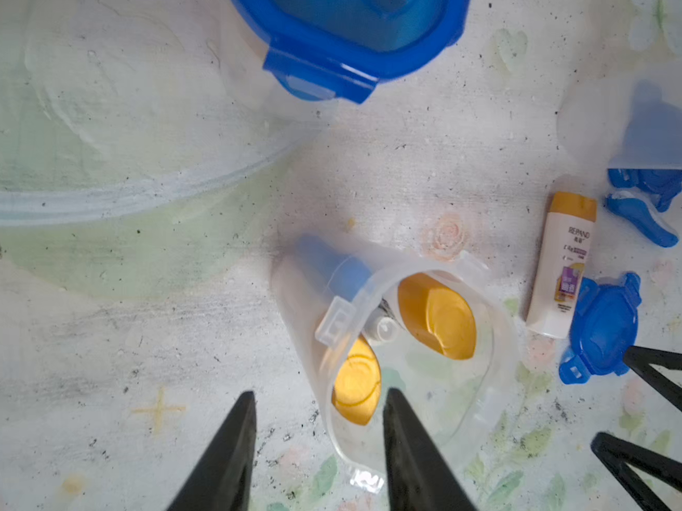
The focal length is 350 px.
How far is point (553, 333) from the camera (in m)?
0.30
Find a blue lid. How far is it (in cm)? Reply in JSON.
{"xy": [603, 329], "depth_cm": 34.7}
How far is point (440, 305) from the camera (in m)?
0.15
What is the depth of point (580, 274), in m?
0.30
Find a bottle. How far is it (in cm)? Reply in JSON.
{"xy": [572, 216], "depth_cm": 30.3}
